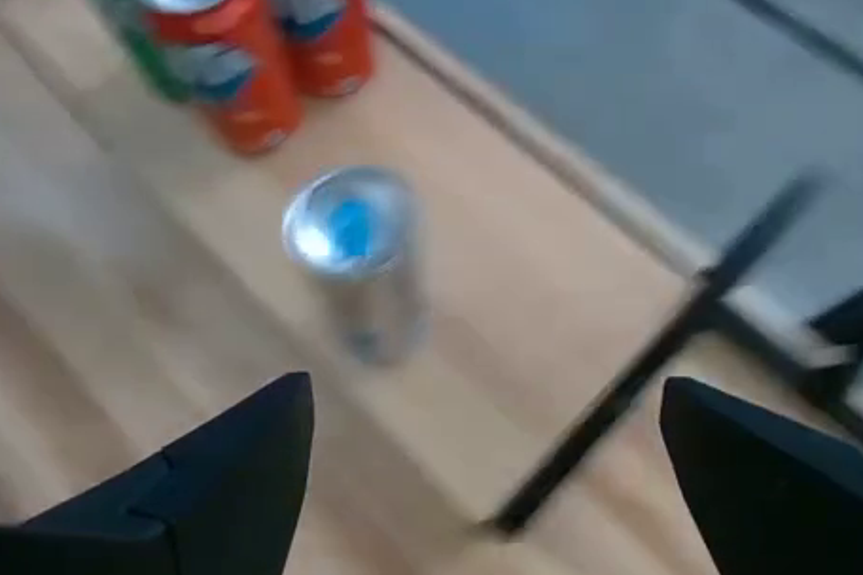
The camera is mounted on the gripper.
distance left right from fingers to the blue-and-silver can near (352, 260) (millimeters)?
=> 48 to the left
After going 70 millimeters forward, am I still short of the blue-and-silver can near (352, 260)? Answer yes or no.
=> Yes.
